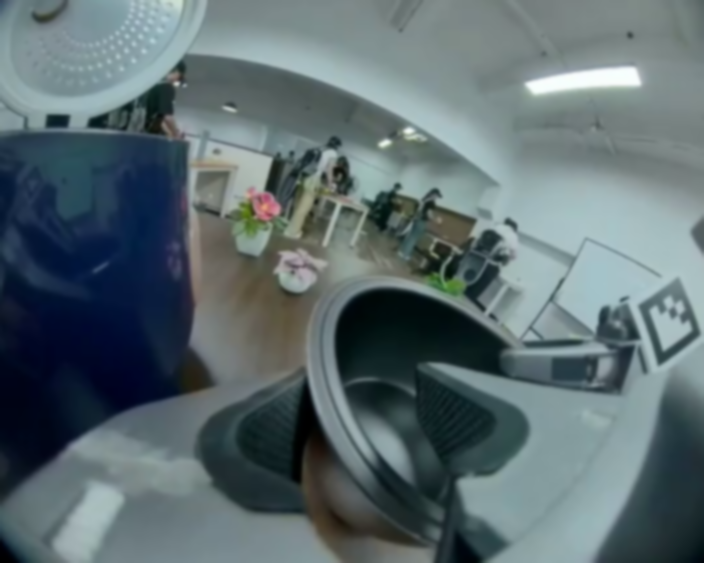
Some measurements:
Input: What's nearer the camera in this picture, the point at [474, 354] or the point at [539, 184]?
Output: point at [474, 354]
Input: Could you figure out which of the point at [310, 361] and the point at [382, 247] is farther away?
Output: point at [382, 247]
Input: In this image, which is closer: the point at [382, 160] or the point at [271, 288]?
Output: point at [271, 288]
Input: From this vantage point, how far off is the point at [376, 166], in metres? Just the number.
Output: 4.85
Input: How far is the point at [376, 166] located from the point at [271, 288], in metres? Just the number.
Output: 5.56
